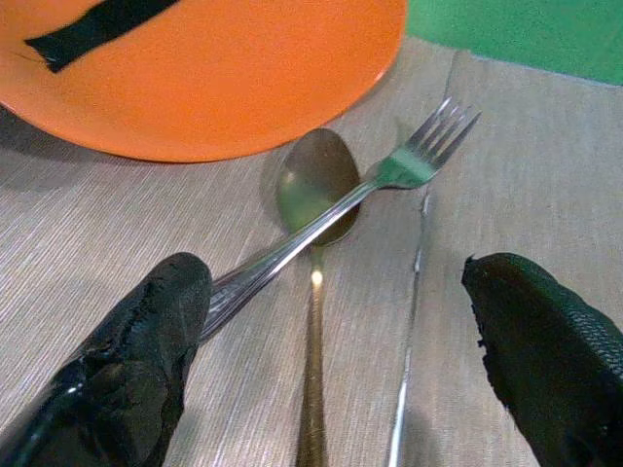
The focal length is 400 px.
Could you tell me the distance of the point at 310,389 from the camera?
144 millimetres

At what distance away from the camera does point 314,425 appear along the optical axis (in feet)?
0.45

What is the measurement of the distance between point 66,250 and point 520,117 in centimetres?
27.6

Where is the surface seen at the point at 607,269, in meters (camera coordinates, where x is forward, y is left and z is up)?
(0.193, -0.146, -0.019)

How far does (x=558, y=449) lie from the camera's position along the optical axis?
2.61 inches

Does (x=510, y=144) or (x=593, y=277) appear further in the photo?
(x=510, y=144)

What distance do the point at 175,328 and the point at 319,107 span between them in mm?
184

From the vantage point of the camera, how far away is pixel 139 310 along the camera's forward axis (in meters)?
0.07

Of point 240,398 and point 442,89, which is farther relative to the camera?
point 442,89

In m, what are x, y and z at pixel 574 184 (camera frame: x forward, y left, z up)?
(0.227, -0.152, 0.027)

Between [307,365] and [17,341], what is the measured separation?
109mm

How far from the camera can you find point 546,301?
7.3 centimetres

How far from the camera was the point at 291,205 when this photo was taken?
7.24 inches

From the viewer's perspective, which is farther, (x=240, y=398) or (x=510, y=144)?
(x=510, y=144)

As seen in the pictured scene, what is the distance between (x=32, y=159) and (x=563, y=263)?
270 millimetres

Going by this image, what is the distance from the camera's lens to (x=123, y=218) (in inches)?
7.17

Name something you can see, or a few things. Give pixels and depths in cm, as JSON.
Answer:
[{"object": "fork", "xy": [388, 175], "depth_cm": 20.8}]

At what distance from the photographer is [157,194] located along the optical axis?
0.19 meters
